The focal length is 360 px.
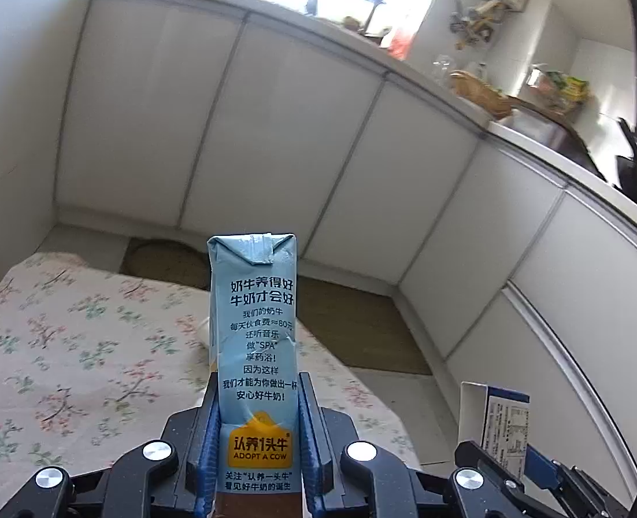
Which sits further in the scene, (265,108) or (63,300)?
(265,108)

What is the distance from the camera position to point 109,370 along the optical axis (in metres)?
0.33

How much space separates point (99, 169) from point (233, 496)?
1.00 metres

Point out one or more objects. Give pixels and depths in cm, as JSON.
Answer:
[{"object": "cluttered counter", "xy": [477, 115], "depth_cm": 99.4}]

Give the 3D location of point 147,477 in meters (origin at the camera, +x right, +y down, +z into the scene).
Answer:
(-0.034, 0.045, 0.057)

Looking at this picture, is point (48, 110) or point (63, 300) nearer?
point (63, 300)

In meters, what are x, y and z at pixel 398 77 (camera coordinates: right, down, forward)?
(0.243, -0.516, 0.902)

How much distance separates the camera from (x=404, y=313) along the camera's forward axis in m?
1.29

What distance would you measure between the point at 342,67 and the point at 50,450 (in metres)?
0.99

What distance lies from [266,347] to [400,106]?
1.01 metres

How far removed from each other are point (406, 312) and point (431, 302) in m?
0.17

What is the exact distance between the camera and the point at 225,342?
0.326ft

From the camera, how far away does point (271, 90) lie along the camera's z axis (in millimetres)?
849

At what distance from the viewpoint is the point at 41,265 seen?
40.3 centimetres

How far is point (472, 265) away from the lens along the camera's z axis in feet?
3.31

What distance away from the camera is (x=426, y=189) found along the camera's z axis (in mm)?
1124

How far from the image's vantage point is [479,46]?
4.544ft

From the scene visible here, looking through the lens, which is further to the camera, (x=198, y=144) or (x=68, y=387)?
(x=198, y=144)
